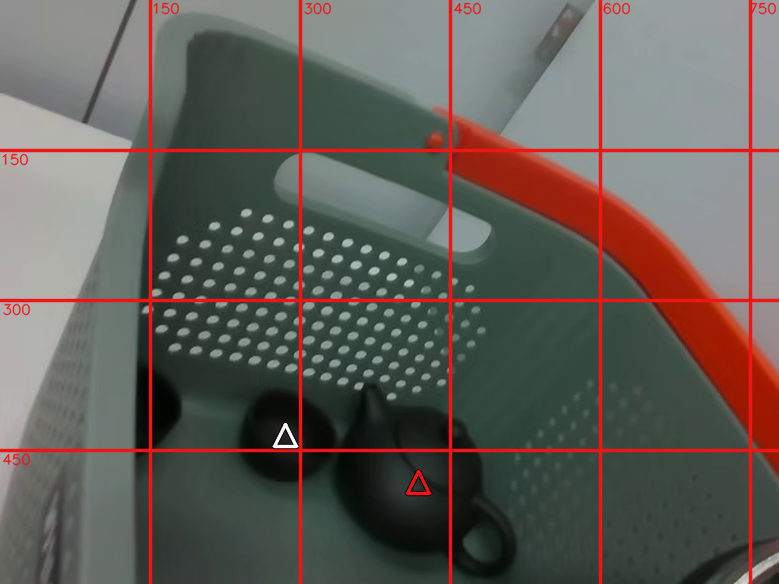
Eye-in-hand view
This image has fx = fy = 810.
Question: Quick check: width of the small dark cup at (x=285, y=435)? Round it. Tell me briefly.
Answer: roughly 5 centimeters

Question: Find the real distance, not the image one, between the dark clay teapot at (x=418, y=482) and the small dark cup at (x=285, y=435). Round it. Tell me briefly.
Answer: Around 7 centimeters, point to point.

